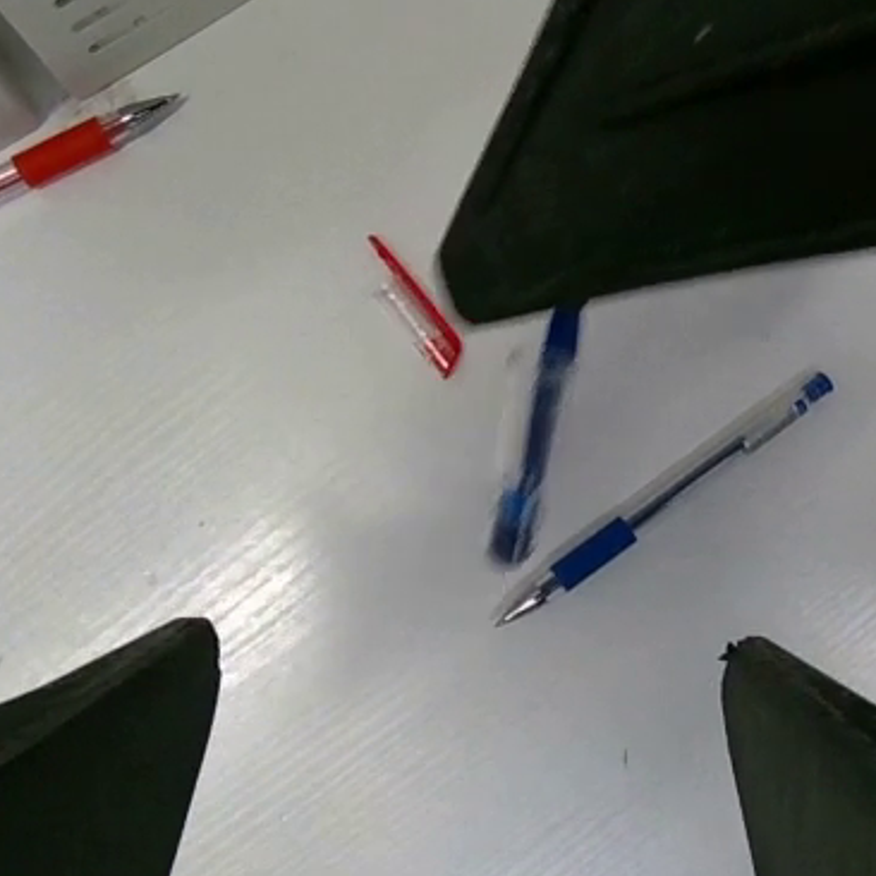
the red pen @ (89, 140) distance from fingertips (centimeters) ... 23
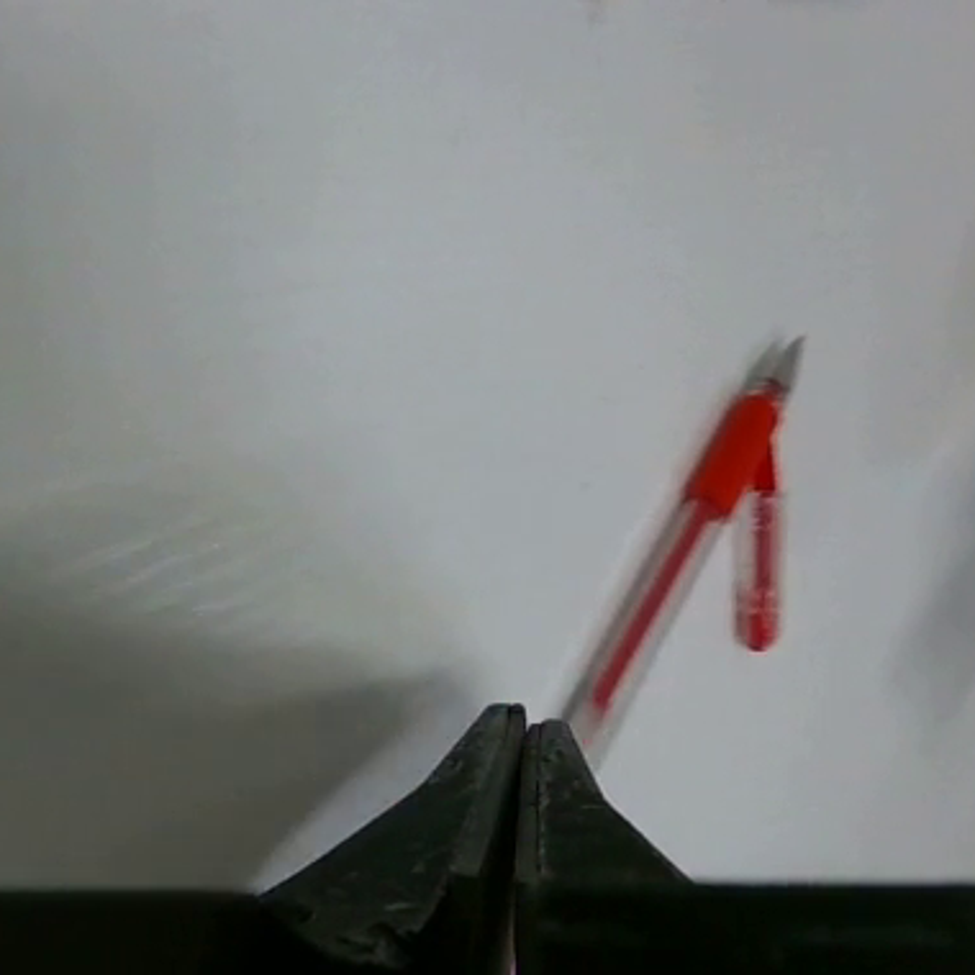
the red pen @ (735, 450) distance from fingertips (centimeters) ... 10
